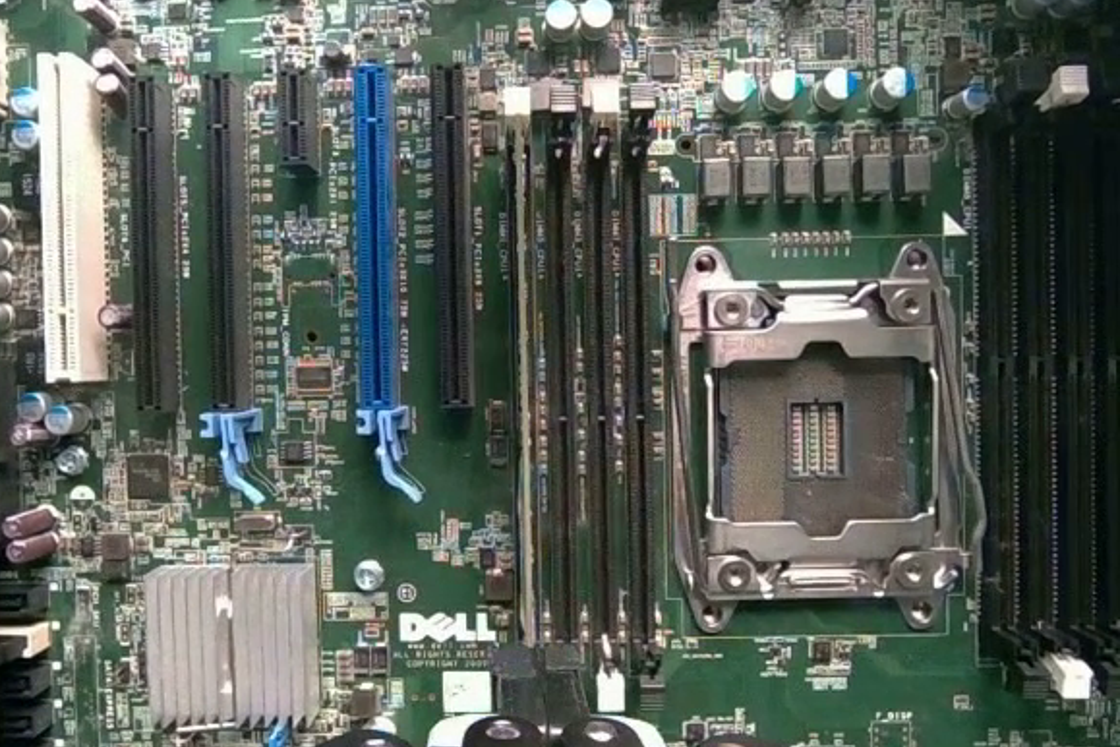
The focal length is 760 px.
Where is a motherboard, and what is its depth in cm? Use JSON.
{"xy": [503, 281], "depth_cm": 21.1}
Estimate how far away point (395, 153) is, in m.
0.21
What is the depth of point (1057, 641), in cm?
19.4
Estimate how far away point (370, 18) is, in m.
0.21
